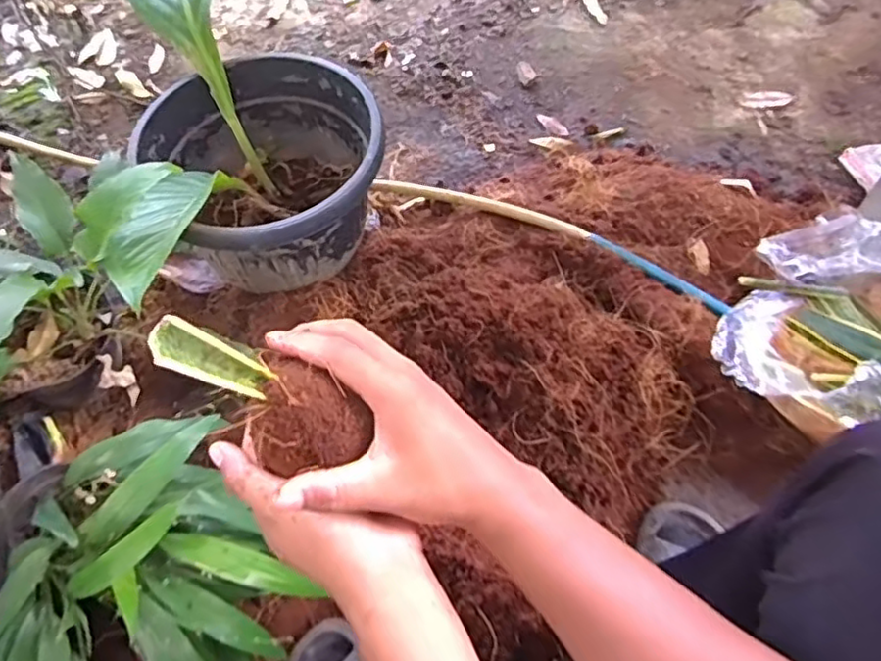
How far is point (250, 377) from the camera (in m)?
0.330
